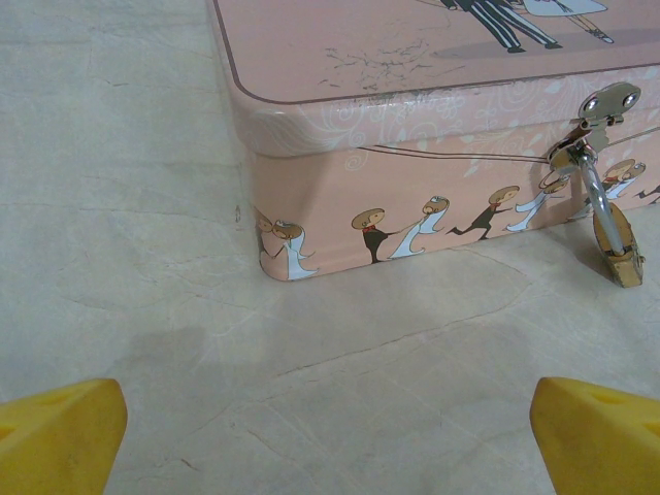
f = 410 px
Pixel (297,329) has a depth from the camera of 6.3in.
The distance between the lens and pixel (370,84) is 4.5in.
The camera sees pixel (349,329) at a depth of 6.4in.
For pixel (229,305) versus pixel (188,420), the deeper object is pixel (229,305).
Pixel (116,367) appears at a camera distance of 5.8in.
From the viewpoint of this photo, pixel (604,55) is 5.3in away.
